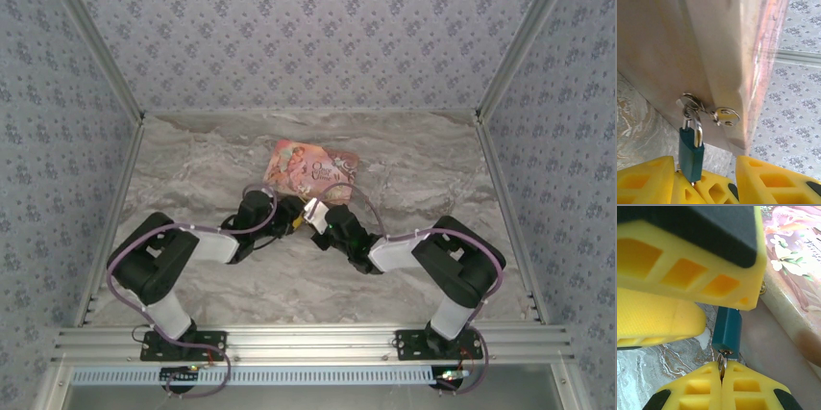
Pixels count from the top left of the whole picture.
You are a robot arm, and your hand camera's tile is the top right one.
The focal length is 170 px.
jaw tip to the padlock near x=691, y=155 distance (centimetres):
1.1
